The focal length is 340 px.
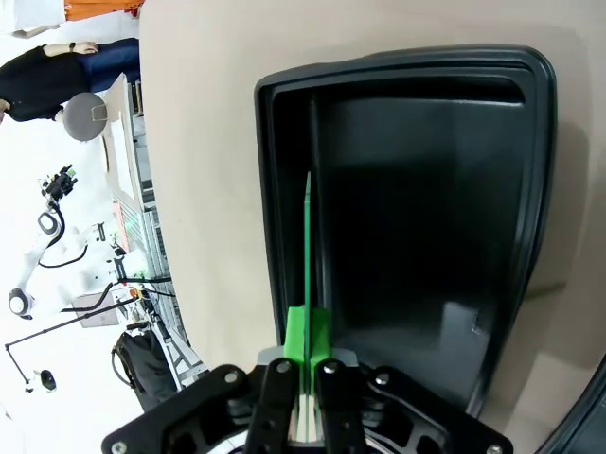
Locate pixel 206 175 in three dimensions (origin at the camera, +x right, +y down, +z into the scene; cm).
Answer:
(-9.2, -5.9, 31.5)

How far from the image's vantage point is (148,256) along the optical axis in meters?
1.393

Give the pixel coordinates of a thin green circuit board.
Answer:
(308,237)

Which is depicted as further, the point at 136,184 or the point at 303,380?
the point at 136,184

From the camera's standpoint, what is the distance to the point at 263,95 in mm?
164

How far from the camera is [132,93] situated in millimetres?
1121

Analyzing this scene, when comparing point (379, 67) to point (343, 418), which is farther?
point (379, 67)

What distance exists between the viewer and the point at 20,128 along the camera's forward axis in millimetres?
1821

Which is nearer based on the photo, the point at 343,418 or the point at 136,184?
the point at 343,418

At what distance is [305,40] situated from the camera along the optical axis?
16.9cm

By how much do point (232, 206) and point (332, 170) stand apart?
0.134 metres

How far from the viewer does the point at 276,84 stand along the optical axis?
0.153 meters

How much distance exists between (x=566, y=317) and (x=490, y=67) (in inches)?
3.77

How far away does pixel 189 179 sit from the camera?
355mm

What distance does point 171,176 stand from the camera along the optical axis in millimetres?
406

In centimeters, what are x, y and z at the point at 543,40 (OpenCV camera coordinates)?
(8.3, -6.8, 8.1)

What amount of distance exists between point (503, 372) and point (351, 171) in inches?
4.89

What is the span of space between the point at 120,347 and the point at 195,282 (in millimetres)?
1421
